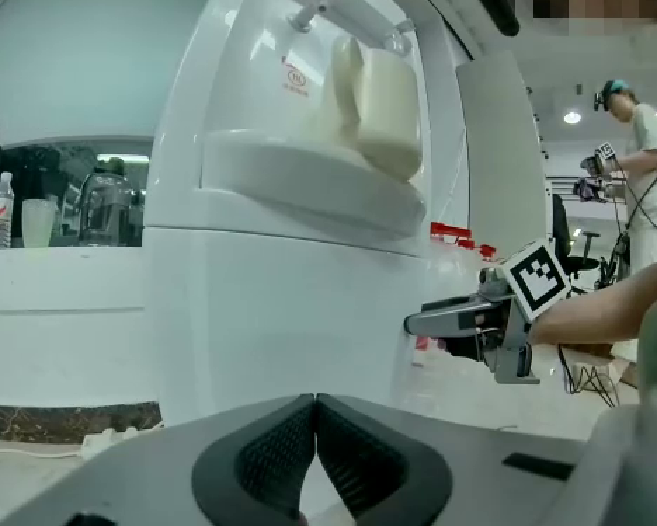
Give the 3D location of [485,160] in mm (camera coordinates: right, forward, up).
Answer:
(896, 1037, 604)

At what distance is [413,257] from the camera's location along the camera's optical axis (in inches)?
9.40

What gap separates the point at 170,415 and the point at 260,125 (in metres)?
0.218

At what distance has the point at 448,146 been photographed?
1200 millimetres

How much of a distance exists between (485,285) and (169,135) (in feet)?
1.107

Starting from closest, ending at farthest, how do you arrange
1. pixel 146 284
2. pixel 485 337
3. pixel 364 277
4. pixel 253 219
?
pixel 146 284, pixel 253 219, pixel 364 277, pixel 485 337

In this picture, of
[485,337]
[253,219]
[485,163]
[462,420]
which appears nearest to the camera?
[253,219]

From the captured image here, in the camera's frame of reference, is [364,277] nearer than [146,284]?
No

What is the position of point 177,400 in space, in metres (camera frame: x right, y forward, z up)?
(-0.092, 0.095, -0.083)

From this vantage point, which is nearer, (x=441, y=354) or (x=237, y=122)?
(x=237, y=122)

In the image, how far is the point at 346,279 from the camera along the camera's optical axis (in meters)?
0.174

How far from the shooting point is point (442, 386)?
1.579ft

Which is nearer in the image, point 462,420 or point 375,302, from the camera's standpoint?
point 375,302

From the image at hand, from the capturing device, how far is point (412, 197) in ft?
0.585

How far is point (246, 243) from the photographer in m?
0.123

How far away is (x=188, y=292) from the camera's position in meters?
0.103

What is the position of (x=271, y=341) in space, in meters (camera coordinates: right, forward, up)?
(-0.038, 0.134, -0.053)

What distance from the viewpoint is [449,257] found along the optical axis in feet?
1.595

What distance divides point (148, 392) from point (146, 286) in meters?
0.369

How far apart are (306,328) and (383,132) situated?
0.475 ft

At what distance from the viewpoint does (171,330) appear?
0.096 m

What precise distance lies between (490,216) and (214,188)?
1.334 meters

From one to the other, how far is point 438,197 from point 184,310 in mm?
1465
